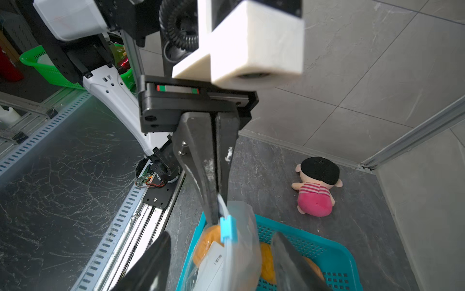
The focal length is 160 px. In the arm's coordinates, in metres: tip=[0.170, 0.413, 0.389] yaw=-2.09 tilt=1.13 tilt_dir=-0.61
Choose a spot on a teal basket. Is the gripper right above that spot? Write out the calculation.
Teal basket: at (330, 255)
Where the gripper would land: (222, 241)
Gap right in the image ~ 0.305 m
Gap up in the image ~ 0.028 m (measured in the arm's xy plane; from this camera angle, the point appears below the landing spot)
Image right, in the arm's axes = (cos(yaw), sin(yaw)) = (cos(-2.09), sin(-2.09)) = (-0.496, -0.868)
Image up, in the arm's axes = (-sin(yaw), cos(yaw)) = (0.868, -0.496)
Move = gap right * image right + gap up * image up = 0.305 * (-0.496, -0.868) + 0.028 * (0.868, -0.496) = (-0.127, -0.279) m
Target = tip + move = (0.170, 0.413) + (-0.127, -0.279) = (0.043, 0.134) m
Distance to move = sqrt((-0.127)**2 + (-0.279)**2) = 0.307 m
Lined up (within 0.02 m)? 0.307 >= 0.02, so no
